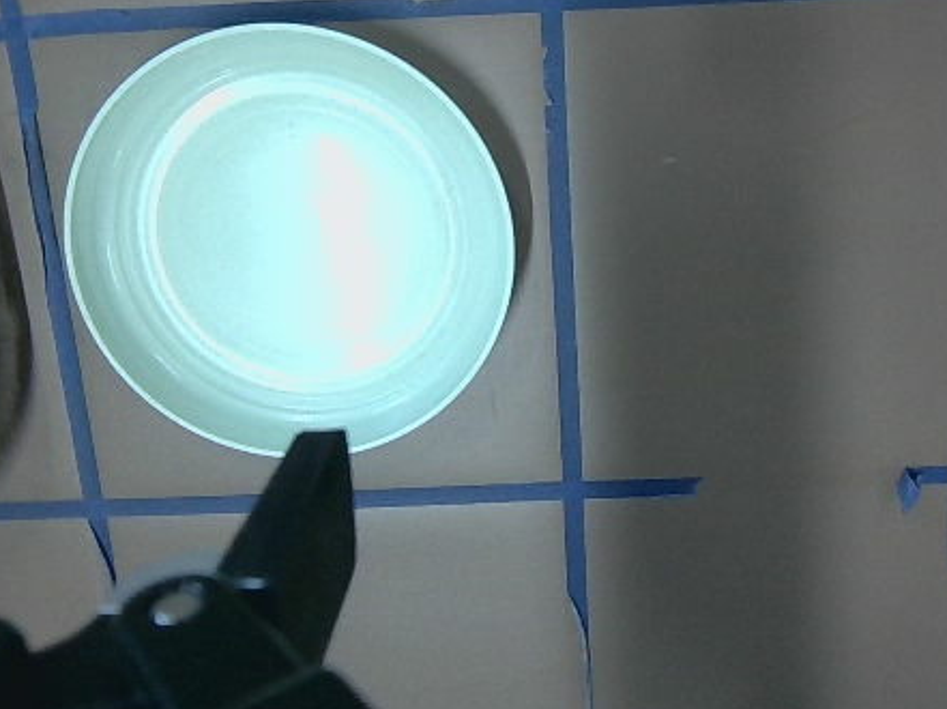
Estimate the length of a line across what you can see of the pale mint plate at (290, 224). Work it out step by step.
True size: about 19.7 cm
Edge pixels: (67, 253), (509, 222)
Size in pixels = sqrt((509 - 67)^2 + (253 - 222)^2) = 443 px
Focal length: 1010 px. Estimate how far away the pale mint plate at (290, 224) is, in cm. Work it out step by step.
Depth = focal length * true size / size in pixels = 1010 * 19.7 / 443 = 44.9 cm
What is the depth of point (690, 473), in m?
0.492
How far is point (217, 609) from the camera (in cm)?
10.2
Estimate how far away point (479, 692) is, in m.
0.523
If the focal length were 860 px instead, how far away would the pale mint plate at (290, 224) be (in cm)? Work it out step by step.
Depth = focal length * true size / size in pixels = 860 * 19.7 / 443 = 38.2 cm
